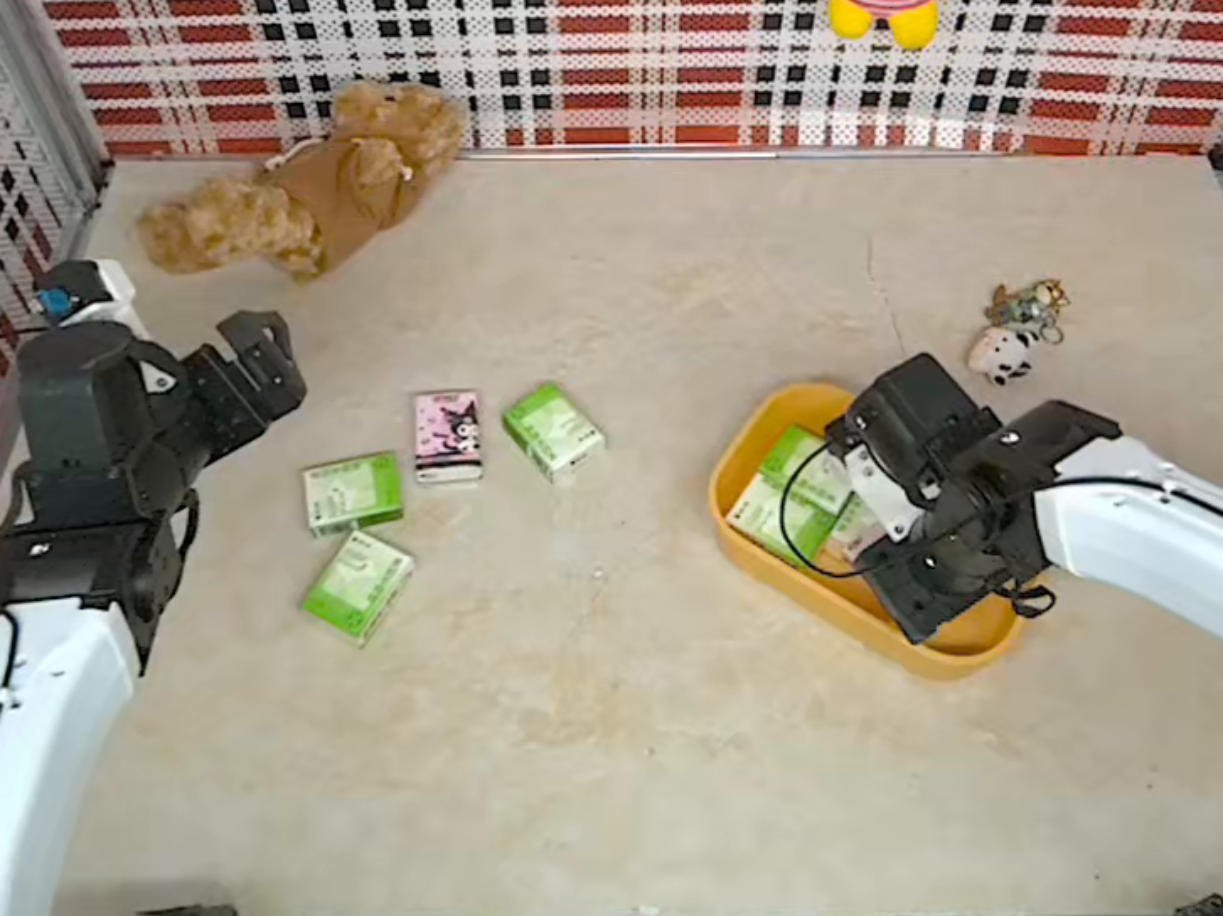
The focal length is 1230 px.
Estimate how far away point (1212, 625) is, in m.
0.555
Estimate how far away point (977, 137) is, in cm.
127.4
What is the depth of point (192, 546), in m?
0.710
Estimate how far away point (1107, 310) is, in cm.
111.7
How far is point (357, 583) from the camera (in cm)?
92.6
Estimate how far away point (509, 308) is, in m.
1.133
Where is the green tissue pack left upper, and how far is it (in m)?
(357, 490), 0.973 m
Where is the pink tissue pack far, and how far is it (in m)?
(447, 426), 1.013 m
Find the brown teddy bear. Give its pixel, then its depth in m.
(384, 145), 1.069 m
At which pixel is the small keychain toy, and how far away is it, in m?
(1001, 349), 1.069 m
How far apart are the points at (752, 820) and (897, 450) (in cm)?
30.3
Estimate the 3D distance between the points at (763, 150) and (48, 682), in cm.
91.7
